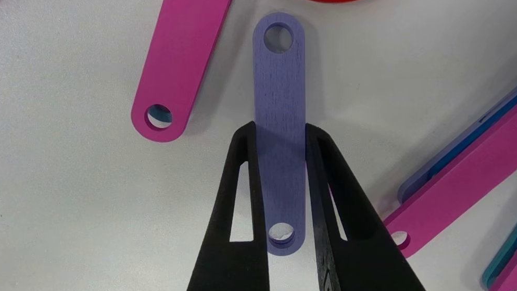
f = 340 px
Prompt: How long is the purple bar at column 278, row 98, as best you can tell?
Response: Somewhere around 8.8 cm.

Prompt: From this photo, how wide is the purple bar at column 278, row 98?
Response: Approximately 1.7 cm.

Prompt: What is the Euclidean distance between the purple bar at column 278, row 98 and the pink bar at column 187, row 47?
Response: It comes to 3.5 cm.

